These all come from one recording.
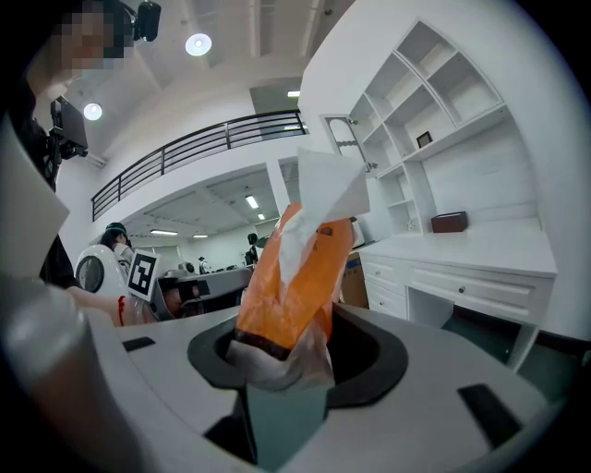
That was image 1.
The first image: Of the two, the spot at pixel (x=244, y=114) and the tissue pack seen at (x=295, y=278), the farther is the spot at pixel (x=244, y=114).
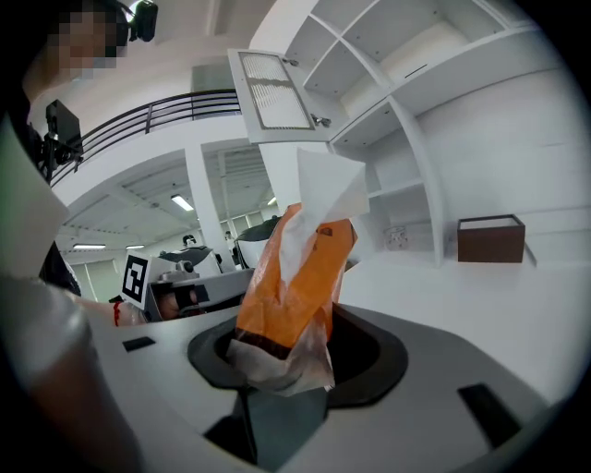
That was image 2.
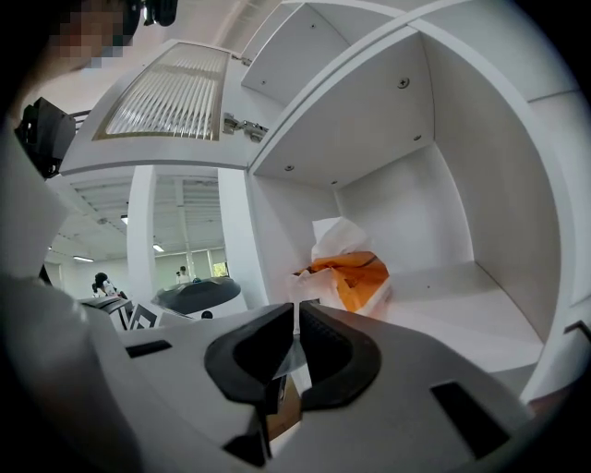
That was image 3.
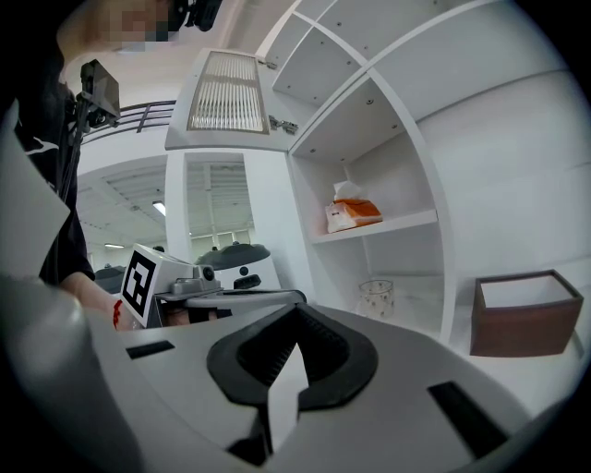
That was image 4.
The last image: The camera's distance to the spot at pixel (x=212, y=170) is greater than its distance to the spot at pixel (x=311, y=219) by 1.69 meters.
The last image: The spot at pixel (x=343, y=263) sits 0.39 meters from the camera.
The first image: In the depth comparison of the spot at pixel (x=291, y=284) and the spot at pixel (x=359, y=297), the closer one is the spot at pixel (x=291, y=284).
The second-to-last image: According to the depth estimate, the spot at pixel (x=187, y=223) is 2.92 meters from the camera.
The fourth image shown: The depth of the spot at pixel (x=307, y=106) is 0.44 meters.
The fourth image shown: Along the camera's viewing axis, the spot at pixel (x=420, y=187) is 0.29 meters out.
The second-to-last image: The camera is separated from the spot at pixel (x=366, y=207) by 0.31 meters.
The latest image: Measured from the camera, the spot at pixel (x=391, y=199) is 0.36 meters away.
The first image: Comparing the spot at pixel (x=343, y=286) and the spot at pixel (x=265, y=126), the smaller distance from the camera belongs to the spot at pixel (x=343, y=286).
